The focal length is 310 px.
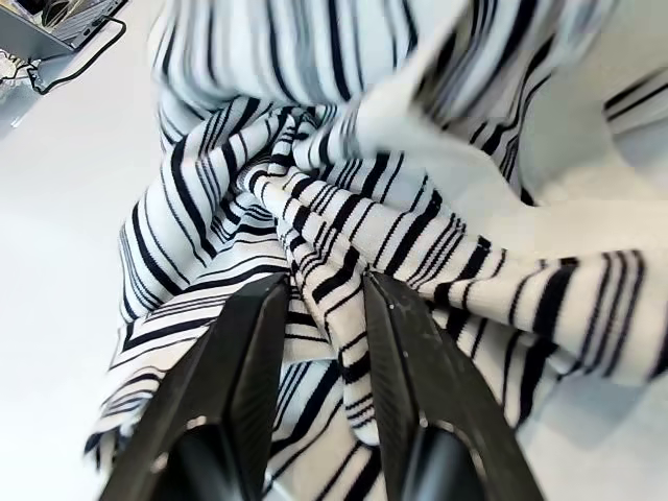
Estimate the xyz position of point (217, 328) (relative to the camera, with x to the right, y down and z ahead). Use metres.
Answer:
(-0.027, 0.014, 0.071)

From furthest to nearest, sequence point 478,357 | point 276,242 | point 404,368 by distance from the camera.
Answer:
point 276,242 → point 478,357 → point 404,368

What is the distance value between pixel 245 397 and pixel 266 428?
1.7 cm

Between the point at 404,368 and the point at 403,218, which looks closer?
the point at 404,368

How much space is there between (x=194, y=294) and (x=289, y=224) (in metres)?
0.047

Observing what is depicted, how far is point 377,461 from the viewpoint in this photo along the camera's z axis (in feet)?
0.282

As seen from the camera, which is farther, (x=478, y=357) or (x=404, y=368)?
(x=478, y=357)

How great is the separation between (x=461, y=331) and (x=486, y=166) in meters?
0.051

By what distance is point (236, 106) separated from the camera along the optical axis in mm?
126

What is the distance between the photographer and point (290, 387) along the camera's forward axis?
9.7 cm

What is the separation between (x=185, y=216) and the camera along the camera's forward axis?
124 mm

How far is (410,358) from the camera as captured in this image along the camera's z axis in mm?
63

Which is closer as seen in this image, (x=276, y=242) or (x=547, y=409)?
(x=547, y=409)

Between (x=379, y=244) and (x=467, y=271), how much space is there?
0.091 ft

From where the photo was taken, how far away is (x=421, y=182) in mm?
104

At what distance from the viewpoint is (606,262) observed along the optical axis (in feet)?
0.237

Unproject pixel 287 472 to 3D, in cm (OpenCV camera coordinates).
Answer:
(-1.4, 5.8, 9.0)

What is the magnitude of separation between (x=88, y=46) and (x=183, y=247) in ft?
1.470

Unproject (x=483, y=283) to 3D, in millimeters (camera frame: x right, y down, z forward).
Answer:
(40, 4, 86)

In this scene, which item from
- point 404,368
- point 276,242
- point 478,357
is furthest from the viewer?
point 276,242

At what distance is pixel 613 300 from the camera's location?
0.069 metres

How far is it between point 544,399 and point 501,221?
50 mm

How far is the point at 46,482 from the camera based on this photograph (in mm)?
126
